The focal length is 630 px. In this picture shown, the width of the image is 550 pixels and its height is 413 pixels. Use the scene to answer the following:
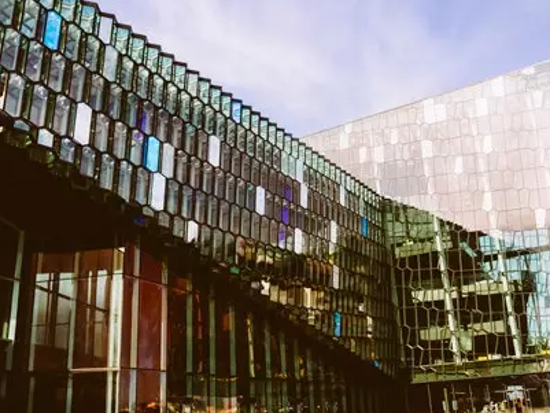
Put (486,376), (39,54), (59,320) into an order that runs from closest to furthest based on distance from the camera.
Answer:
(39,54) < (59,320) < (486,376)

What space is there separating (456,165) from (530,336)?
16.6 meters

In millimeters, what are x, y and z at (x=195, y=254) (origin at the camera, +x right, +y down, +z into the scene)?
(-4118, 2473, 32682)

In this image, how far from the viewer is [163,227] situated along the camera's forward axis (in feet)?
101

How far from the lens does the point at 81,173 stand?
2566 centimetres

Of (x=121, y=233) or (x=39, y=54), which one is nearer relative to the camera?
(x=39, y=54)

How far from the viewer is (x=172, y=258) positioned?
31631 millimetres

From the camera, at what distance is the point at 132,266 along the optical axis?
2897 centimetres

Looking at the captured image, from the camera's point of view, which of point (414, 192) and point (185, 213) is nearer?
point (185, 213)

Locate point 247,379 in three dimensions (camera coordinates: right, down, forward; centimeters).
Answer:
(-157, 986, 3639)

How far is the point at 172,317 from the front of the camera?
30879 mm

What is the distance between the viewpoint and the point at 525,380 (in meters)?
58.6

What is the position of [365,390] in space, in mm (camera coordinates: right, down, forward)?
(7560, 15339, 53374)

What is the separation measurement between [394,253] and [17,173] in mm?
42034

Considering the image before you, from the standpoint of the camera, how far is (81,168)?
84.5ft

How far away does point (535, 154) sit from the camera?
56.7 meters

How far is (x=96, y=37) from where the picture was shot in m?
27.7

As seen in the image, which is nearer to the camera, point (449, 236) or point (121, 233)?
point (121, 233)

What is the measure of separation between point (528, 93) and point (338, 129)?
19340 millimetres

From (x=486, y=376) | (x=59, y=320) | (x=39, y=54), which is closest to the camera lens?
(x=39, y=54)

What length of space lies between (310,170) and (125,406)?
25.7 metres

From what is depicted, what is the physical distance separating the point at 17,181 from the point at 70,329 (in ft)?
23.7

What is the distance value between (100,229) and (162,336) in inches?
229
